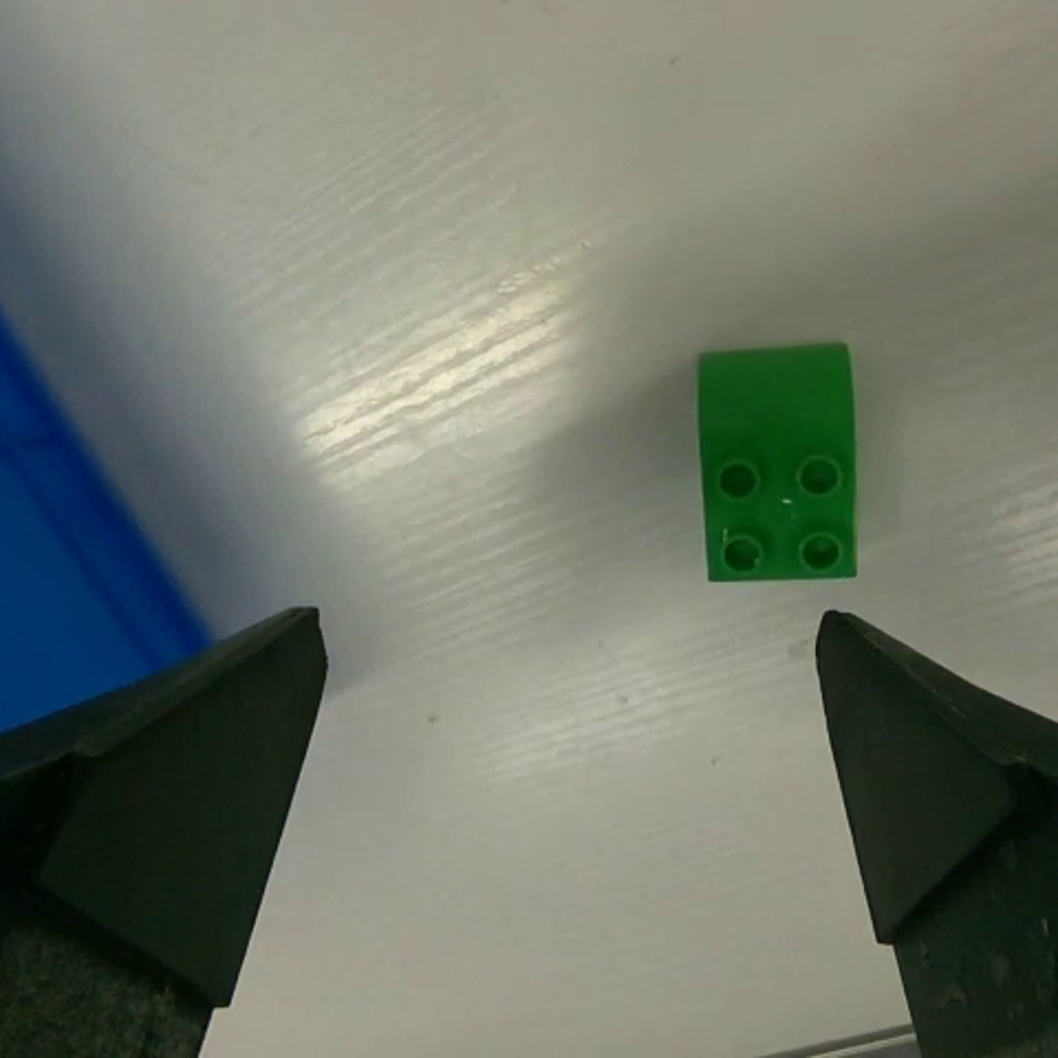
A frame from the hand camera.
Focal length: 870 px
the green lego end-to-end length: 4.9 cm
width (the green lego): 3.1 cm
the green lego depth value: 17.6 cm
